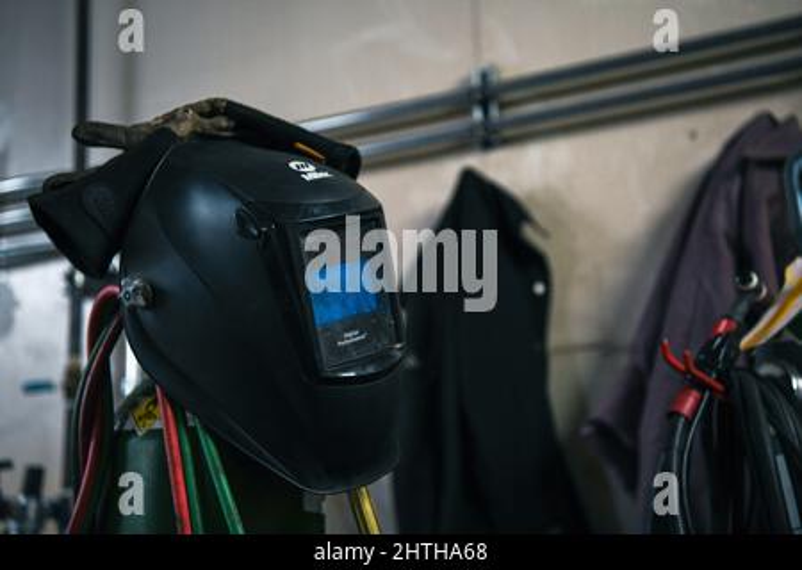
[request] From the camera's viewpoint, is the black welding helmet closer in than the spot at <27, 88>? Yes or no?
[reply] yes
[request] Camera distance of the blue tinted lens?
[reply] approximately 1.05 m
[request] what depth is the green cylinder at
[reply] approximately 1.12 m
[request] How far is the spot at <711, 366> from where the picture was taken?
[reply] approximately 1.40 m
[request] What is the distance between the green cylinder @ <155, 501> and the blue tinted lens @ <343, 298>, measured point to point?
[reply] approximately 0.27 m
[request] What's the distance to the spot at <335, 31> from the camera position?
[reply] approximately 1.25 m
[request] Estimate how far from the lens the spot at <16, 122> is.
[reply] approximately 1.27 m
